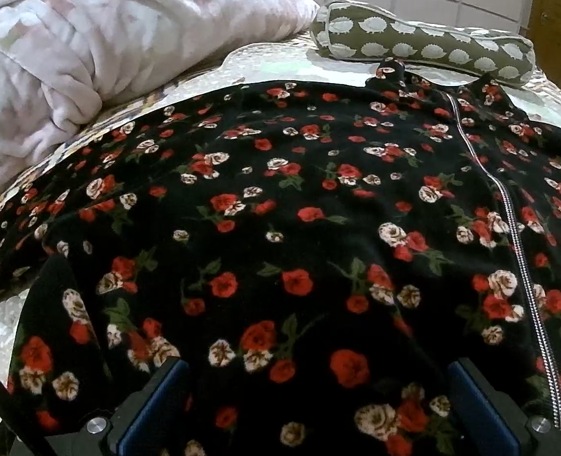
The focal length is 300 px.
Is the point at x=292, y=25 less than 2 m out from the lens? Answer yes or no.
yes
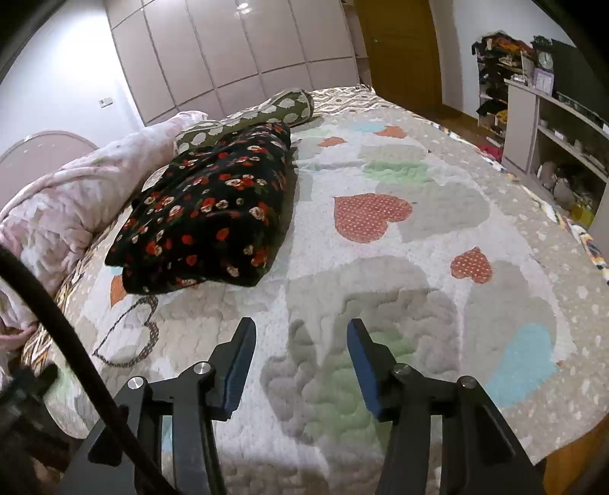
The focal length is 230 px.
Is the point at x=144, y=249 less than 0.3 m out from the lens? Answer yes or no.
yes
